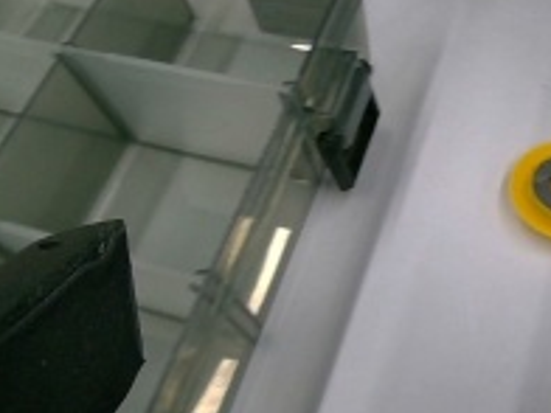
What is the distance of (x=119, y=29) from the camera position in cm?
18.3

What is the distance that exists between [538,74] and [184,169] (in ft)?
0.364

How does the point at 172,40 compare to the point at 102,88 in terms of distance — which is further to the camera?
the point at 172,40

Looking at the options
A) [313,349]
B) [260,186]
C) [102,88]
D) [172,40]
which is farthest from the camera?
[172,40]

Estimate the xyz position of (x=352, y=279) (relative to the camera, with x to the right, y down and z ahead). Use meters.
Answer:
(0.021, 0.020, 0.162)

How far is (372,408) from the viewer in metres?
0.145

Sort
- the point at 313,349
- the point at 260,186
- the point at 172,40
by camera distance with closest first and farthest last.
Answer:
1. the point at 260,186
2. the point at 313,349
3. the point at 172,40

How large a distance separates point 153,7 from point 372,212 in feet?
0.295

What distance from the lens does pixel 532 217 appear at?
149 mm

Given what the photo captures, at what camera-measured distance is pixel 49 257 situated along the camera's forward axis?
0.273ft

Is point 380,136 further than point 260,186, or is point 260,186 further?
point 380,136

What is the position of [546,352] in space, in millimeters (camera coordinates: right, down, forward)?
(66, 36, 139)

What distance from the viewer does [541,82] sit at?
6.90 inches

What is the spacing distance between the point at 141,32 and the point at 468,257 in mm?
115

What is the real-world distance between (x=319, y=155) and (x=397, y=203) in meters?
0.028

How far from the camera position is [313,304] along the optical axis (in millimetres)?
161

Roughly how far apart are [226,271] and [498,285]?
0.071 meters

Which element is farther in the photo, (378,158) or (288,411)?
(378,158)

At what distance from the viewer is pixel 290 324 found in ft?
0.527

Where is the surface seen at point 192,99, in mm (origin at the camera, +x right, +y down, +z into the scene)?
(-20, -27, 163)

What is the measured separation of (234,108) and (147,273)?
50mm

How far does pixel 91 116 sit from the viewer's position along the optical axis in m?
0.182

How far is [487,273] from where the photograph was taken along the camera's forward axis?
0.152m
